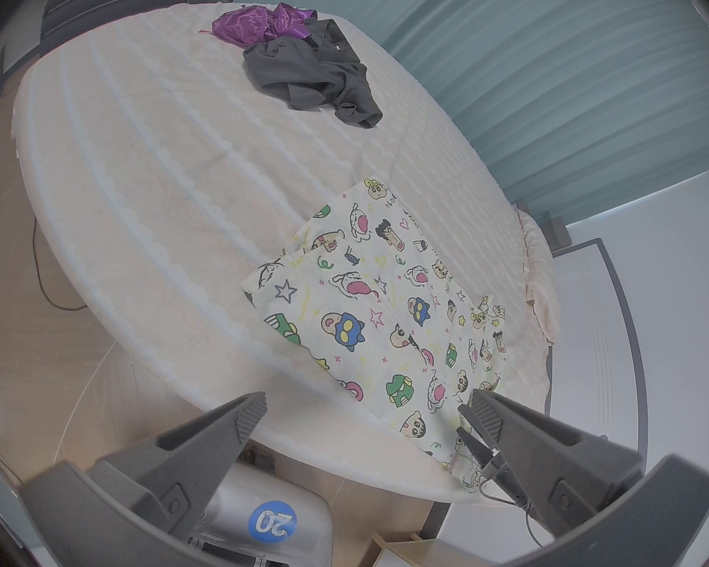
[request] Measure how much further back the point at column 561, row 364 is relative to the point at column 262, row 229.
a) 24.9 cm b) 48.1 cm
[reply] b
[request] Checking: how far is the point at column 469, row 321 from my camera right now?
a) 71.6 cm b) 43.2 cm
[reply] b
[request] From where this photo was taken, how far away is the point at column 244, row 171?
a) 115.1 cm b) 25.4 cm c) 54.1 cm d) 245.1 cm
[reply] b
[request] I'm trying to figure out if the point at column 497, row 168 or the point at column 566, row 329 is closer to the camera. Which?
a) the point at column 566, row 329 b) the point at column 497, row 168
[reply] a
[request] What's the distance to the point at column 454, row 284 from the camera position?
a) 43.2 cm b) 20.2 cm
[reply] a
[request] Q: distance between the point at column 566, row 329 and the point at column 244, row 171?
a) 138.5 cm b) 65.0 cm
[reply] a
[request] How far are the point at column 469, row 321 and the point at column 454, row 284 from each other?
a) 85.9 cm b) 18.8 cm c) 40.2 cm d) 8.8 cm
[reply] d
